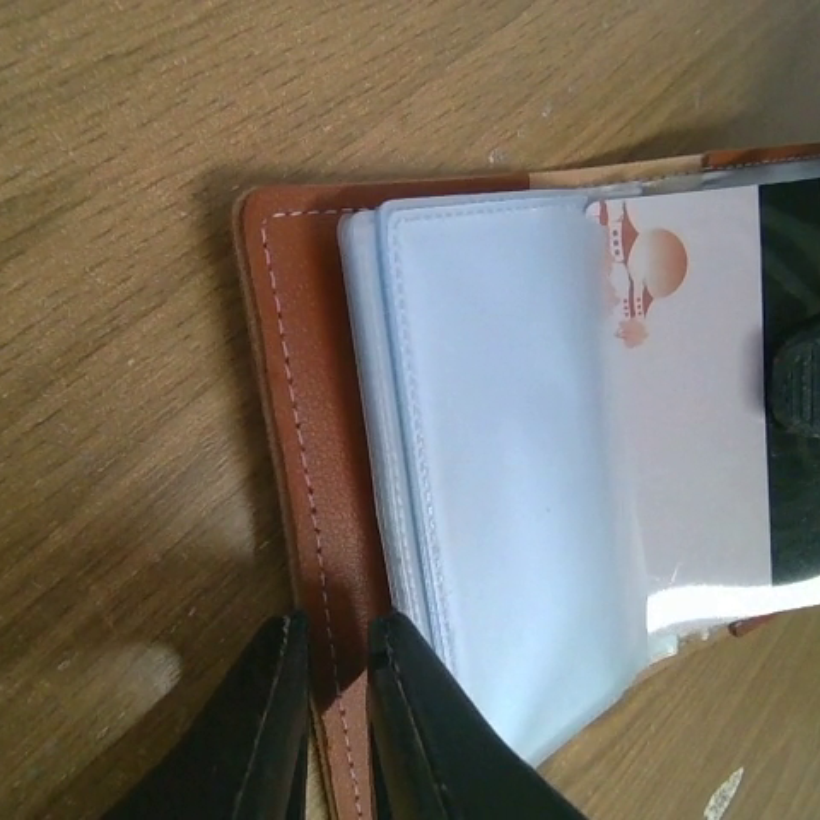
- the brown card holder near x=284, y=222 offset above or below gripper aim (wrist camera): 6 centimeters up
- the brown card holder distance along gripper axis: 2 centimeters
